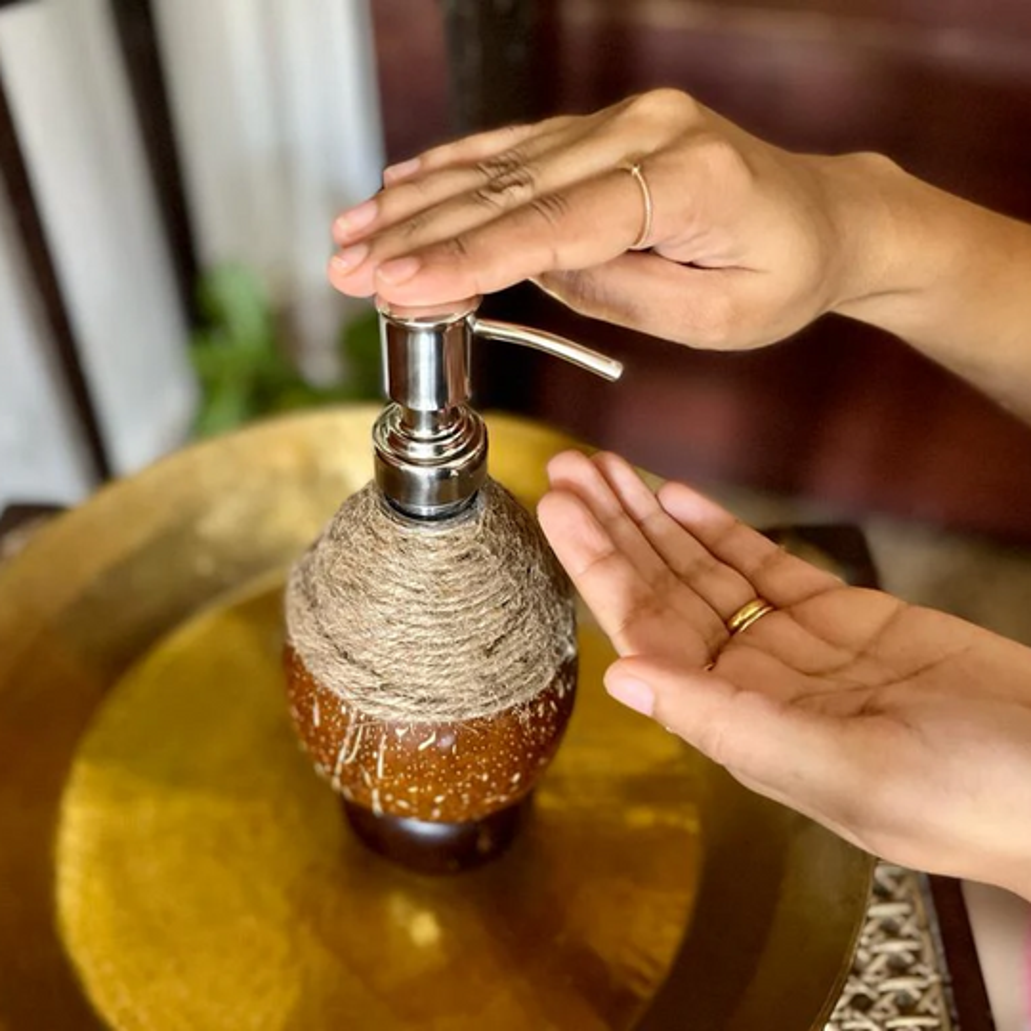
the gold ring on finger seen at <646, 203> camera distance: 533 millimeters
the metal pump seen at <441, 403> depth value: 515 millimeters
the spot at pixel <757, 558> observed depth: 587 millimeters
